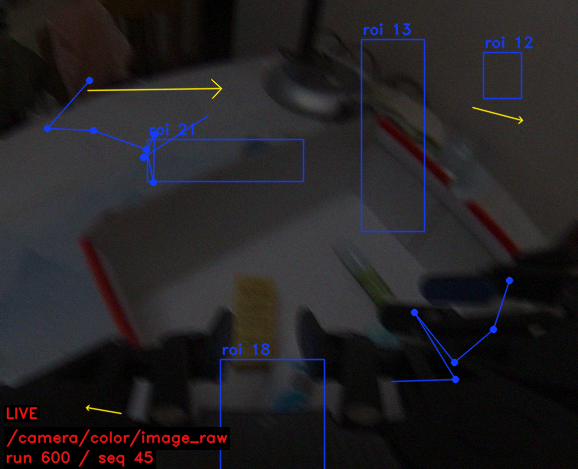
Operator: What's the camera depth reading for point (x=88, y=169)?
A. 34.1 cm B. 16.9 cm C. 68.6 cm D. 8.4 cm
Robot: A
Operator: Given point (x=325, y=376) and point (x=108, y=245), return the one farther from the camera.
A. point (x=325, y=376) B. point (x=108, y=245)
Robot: B
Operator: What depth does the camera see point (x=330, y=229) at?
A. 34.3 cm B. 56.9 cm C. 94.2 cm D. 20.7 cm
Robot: A
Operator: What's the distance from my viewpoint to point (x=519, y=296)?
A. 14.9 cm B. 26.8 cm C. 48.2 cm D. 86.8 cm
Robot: A
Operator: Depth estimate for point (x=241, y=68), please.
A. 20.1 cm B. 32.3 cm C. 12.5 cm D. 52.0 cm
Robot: D
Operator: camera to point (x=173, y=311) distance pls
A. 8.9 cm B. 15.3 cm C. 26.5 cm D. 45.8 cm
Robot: C
